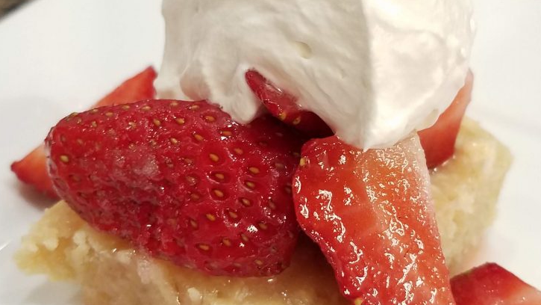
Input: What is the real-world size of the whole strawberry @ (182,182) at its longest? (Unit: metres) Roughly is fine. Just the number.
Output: 0.04
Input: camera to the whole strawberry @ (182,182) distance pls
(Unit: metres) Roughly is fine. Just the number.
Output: 0.15
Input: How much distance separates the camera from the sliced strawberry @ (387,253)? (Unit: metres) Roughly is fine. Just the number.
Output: 0.15
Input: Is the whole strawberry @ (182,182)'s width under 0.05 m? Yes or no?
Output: Yes
